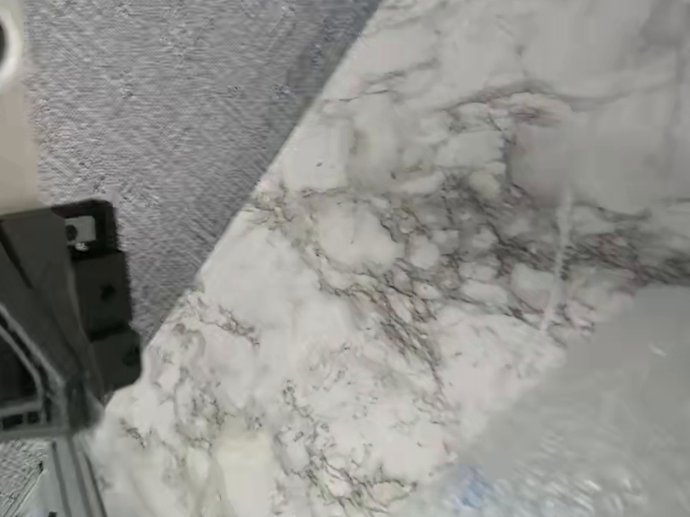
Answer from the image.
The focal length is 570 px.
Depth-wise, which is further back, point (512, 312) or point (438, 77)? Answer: point (438, 77)
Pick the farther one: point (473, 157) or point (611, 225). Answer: point (473, 157)
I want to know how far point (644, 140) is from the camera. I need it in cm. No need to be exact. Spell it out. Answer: forty-five centimetres
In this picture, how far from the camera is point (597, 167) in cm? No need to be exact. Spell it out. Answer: forty-six centimetres
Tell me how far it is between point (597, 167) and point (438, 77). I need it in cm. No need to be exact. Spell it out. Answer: twenty-three centimetres
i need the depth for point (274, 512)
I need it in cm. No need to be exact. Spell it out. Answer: forty-six centimetres
